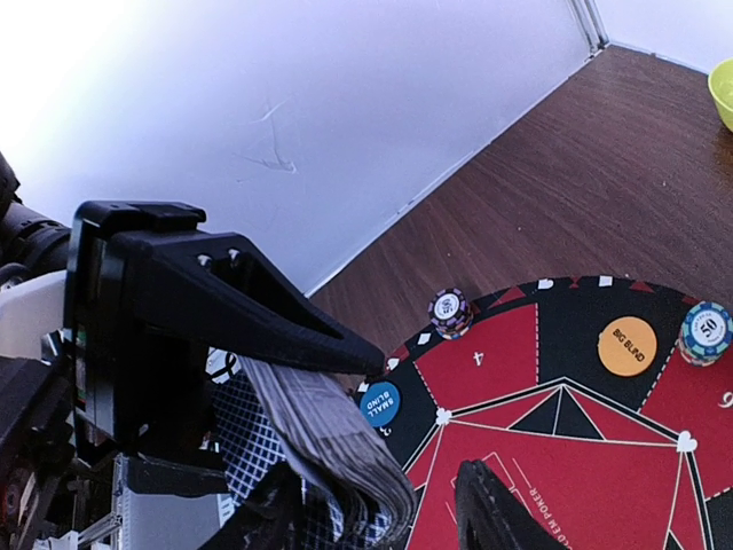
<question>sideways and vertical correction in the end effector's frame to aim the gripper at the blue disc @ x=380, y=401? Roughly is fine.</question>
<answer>It's 1 centimetre to the right and 18 centimetres down.</answer>
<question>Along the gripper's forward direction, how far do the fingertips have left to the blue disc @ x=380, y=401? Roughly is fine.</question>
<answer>About 23 centimetres along the axis.</answer>
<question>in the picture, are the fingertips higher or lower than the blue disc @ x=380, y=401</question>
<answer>In the picture, the fingertips appear lower than the blue disc @ x=380, y=401.</answer>
